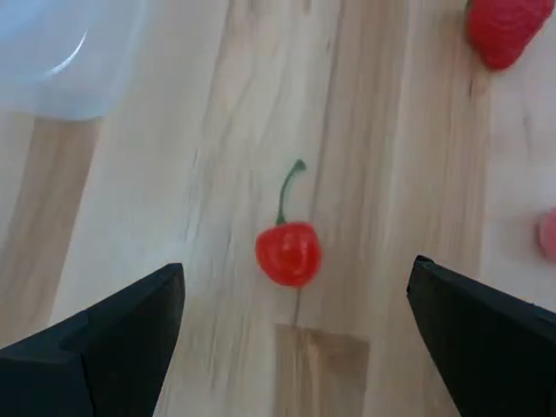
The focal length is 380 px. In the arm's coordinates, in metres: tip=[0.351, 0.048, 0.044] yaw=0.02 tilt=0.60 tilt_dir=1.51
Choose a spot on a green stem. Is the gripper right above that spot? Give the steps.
Green stem: at (282, 213)
Spot straight below the gripper: (281, 284)
Error right in the picture ≈ 0.002 m
Error up in the picture ≈ 0.031 m
Picture right, in the arm's axes = (cos(yaw), sin(yaw)) = (cos(0.02), sin(0.02)) = (1.000, 0.020)
Picture up, in the arm's axes = (-sin(yaw), cos(yaw)) = (-0.020, 1.000)
Move = error right × picture right + error up × picture up = 0.002 × (1.000, 0.020) + 0.031 × (-0.020, 1.000) = (0.001, 0.031) m
Target = tip + move = (0.351, 0.048) + (0.001, 0.031) = (0.352, 0.079) m
Length of the move = √(0.001² + 0.031²) = 0.031 m
Lined up (within 0.02 m)? 0.031 ≥ 0.02, so no
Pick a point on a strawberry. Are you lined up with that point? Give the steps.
Strawberry: at (506, 28)
Spot straight below the gripper: (281, 284)
Error right in the picture ≈ 0.100 m
Error up in the picture ≈ 0.110 m
Picture right, in the arm's axes = (cos(yaw), sin(yaw)) = (cos(0.02), sin(0.02)) = (1.000, 0.020)
Picture up, in the arm's axes = (-sin(yaw), cos(yaw)) = (-0.020, 1.000)
Move = error right × picture right + error up × picture up = 0.100 × (1.000, 0.020) + 0.110 × (-0.020, 1.000) = (0.098, 0.112) m
Target = tip + move = (0.351, 0.048) + (0.098, 0.112) = (0.449, 0.160) m
Length of the move = √(0.098² + 0.112²) = 0.149 m
Lined up (within 0.02 m)? 0.149 ≥ 0.02, so no
